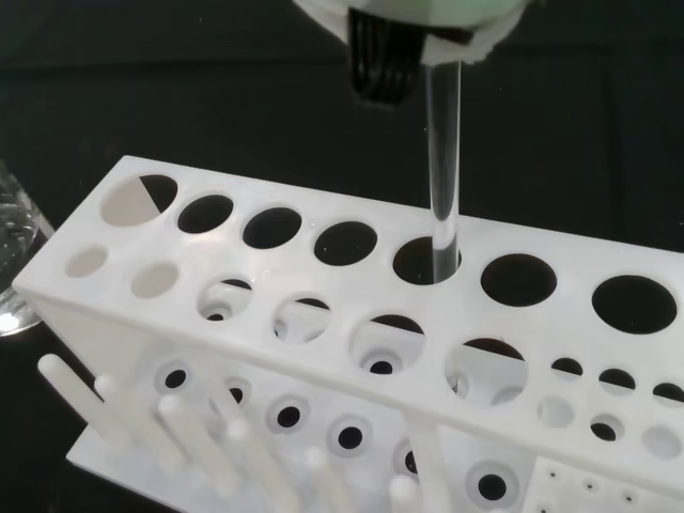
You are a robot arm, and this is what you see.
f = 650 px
> how far pixel (x=577, y=322) from pixel (x=597, y=155)
Use centimeters. Return JSON.
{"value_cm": 19.2}
> Which of the two, pixel (x=577, y=322) or pixel (x=597, y=155), is further from the camera? Return JSON.
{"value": "pixel (x=597, y=155)"}
> Can you tell how far pixel (x=594, y=404) is from the camera (centimeters)? Return JSON.
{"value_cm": 16.6}
